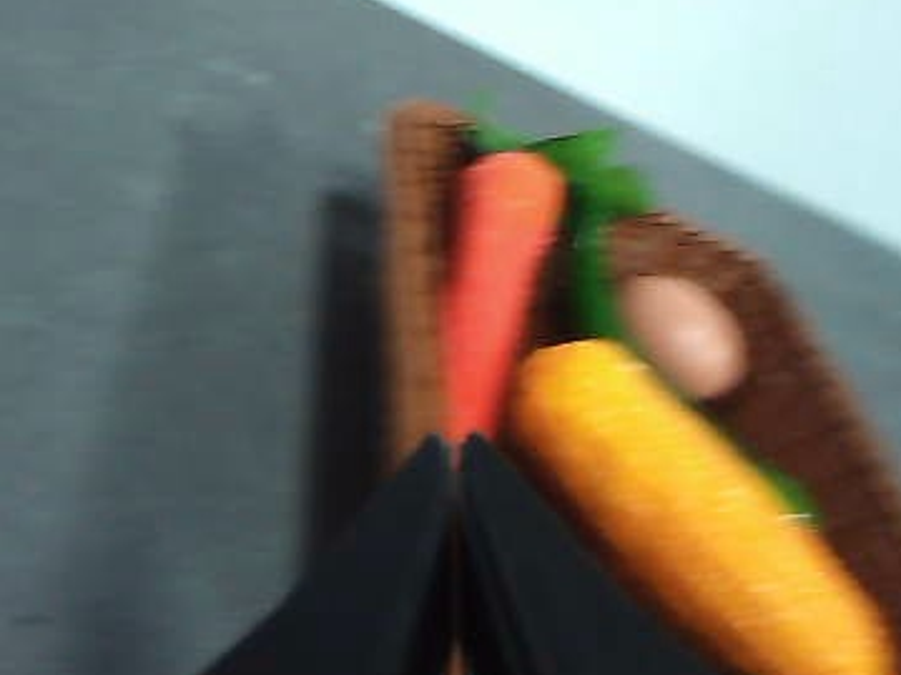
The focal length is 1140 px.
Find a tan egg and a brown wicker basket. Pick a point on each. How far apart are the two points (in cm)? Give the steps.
Tan egg: at (683, 334), depth: about 45.1 cm
Brown wicker basket: at (887, 580), depth: about 36.9 cm
Offset across the image: about 8.4 cm
Depth offset = 45.1 - 36.9 = 8.2 cm
Straight-line distance = sqrt(offset across the image^2 + depth offset^2) = sqrt(8.4^2 + 8.2^2) = 11.7 cm
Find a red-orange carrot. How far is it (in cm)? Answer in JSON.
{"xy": [493, 277], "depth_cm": 39.0}
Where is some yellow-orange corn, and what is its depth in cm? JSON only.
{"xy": [703, 523], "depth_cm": 33.4}
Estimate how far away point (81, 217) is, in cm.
38.9
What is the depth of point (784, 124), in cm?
82.3
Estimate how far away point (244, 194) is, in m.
0.456
